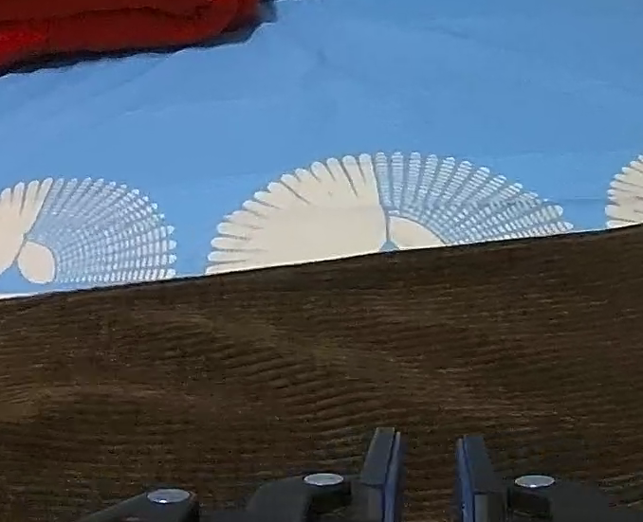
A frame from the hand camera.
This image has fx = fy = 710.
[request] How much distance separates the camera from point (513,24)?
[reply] 80.9 cm
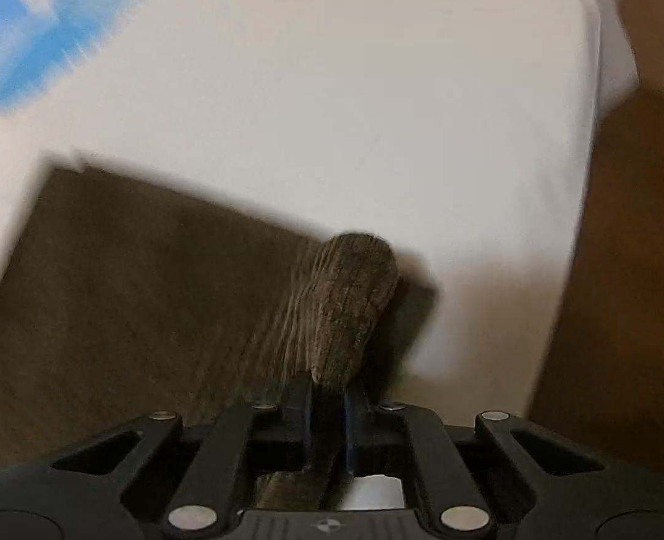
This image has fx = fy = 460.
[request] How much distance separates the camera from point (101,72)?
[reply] 31.7 cm
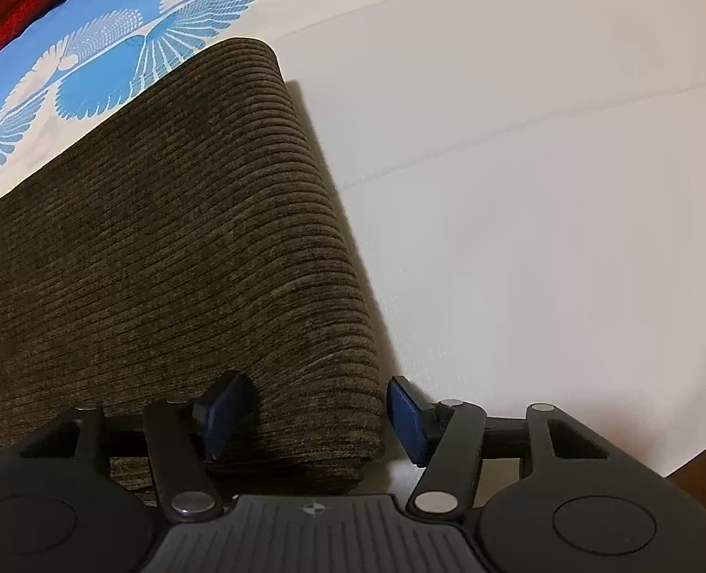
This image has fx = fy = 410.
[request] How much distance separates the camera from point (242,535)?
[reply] 4.9 cm
